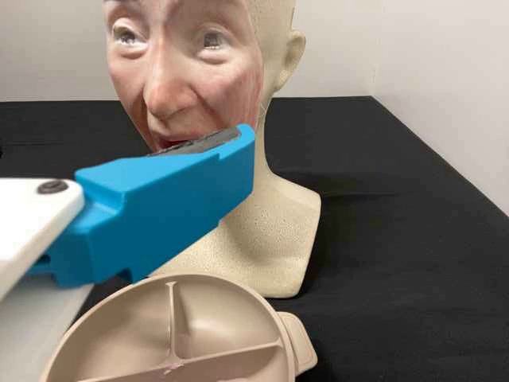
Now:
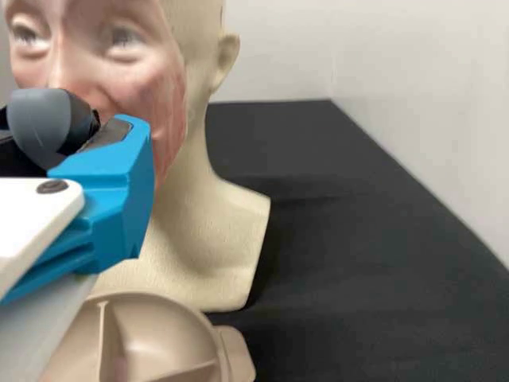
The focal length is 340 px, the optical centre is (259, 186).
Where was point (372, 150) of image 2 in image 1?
[417, 148]
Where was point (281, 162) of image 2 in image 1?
[324, 159]
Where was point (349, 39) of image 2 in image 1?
[395, 35]
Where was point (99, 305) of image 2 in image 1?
[168, 284]
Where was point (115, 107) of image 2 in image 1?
[202, 104]
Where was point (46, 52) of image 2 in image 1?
[144, 52]
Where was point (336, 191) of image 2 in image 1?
[382, 189]
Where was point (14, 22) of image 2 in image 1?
[116, 24]
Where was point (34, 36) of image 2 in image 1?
[134, 37]
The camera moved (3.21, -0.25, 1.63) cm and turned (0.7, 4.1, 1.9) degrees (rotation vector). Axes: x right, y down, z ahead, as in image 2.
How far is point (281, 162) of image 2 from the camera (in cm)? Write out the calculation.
Match in image 1: (324, 159)
Lens distortion: small
Without the rotation = (324, 159) rotated by (-0.7, -4.1, -1.9) degrees = (298, 162)
Parallax in x = 298 - 281 = 17 px
Pixels from centre = 298 - 259 = 39 px
Depth = (focal length * move right - pixels from centre * move ahead) / parallax = (340 * 3.21 - 39 * 1.63) / 17 = (1091.4 - 63.57) / 17 = 1027.83 / 17 = 60.5 cm
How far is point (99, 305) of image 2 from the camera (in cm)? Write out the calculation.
Match in image 1: (168, 284)
Lens distortion: small
Without the rotation = (168, 284) rotated by (-0.7, -4.1, -1.9) degrees = (144, 294)
Parallax in x = 144 - 99 = 45 px
Pixels from centre = 144 - 259 = -115 px
Depth = (focal length * move right - pixels from centre * move ahead) / parallax = (340 * 3.21 - (-115) * 1.63) / 45 = (1091.4 - (-187.45)) / 45 = 1278.85 / 45 = 28.4 cm
